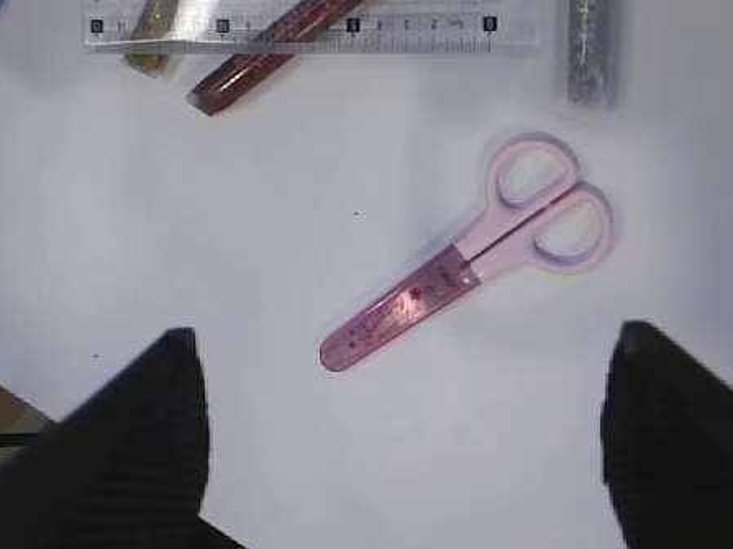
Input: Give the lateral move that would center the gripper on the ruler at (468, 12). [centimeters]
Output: Right: 2.8 centimeters
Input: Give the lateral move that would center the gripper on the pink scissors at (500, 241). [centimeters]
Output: Right: 4.0 centimeters
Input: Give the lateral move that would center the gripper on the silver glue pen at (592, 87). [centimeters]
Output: Right: 7.2 centimeters
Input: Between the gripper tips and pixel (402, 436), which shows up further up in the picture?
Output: The gripper tips
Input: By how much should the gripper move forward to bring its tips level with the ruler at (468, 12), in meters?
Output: 0.186 meters
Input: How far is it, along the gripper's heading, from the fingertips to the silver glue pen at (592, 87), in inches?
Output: 6.8 inches
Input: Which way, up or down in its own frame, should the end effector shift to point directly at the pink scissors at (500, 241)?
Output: Down
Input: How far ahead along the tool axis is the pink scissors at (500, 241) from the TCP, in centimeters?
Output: 16.1 centimeters
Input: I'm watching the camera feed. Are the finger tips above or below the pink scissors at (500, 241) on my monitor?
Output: Below
